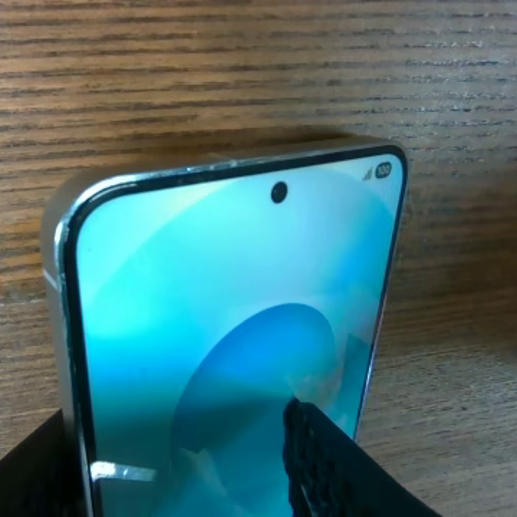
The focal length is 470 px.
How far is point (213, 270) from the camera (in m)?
0.08
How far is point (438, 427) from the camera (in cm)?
13.0
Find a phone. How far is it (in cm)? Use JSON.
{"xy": [217, 256], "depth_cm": 7.7}
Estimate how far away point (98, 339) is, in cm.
7.6
